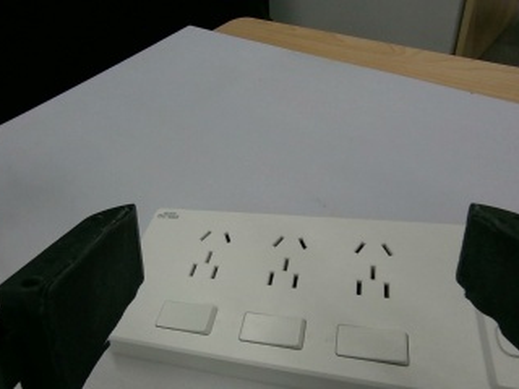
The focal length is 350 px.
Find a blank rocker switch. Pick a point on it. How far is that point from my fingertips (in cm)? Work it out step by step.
Where the fingertips would meet: pixel (296, 214), depth ≈ 11.2 cm
Blank rocker switch: pixel (184, 316), depth ≈ 17.3 cm
Forward = object depth - fingertip depth = 17.3 - 11.2 = 6.1 cm
Right of the fingertips ≈ -5.0 cm
Down from the fingertips ≈ 5.4 cm
Distance = √(forward² + right² + down²) = √(6.1² + (-5.0)² + 5.4²) = 9.6 cm
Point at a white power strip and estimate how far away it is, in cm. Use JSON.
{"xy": [295, 302], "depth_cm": 16.9}
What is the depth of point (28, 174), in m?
0.327
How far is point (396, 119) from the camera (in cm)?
29.2
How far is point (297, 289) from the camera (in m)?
0.174
